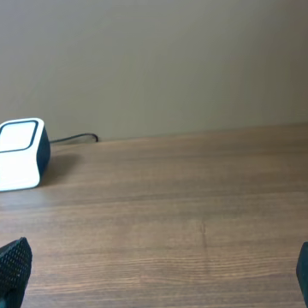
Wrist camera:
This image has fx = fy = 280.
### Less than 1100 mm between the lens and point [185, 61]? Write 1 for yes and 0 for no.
1

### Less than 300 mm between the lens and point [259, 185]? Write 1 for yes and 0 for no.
0

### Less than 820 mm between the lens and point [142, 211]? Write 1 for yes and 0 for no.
1

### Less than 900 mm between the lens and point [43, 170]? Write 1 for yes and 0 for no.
1

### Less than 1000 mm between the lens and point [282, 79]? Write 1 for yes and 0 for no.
1

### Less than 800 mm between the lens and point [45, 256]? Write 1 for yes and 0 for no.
1

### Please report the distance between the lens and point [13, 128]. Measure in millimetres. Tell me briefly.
Roughly 522 mm.

